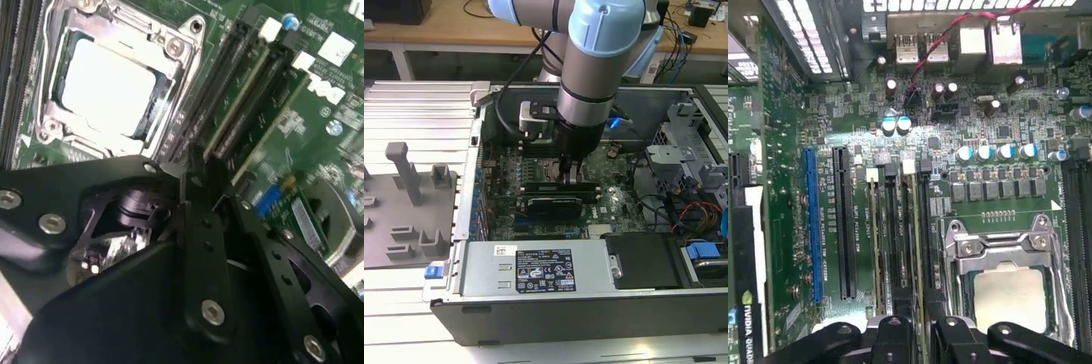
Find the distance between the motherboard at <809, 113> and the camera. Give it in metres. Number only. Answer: 0.184
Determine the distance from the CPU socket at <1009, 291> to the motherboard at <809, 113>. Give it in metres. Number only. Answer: 0.163
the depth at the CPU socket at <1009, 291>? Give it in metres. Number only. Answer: 0.181
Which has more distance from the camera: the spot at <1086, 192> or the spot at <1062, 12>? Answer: spot at <1086, 192>
